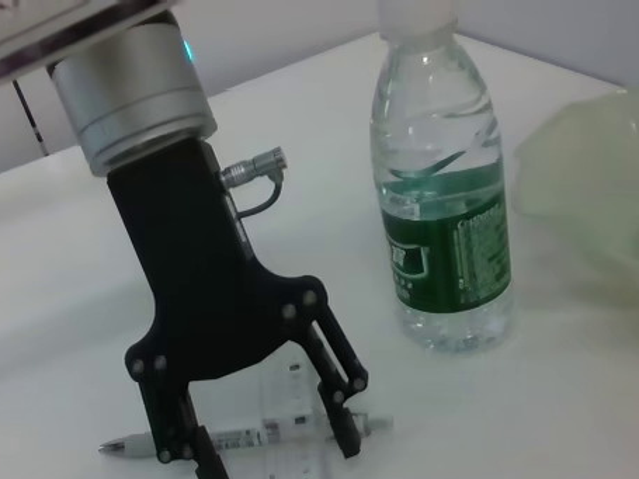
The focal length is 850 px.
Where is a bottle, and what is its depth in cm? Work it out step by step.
Position in the image: (434, 125)
Opposite edges: (375, 180), (501, 170)
Size in the image = √((501 − 375)² + (180 − 170)²) = 126 px
True size ≈ 5.7 cm
Distance from the camera = focal length × true size ÷ size in the image = 850 × 5.7 ÷ 126 = 38.5 cm
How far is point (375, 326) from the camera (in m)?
0.473
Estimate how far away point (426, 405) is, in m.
0.413
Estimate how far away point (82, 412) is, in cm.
47.1
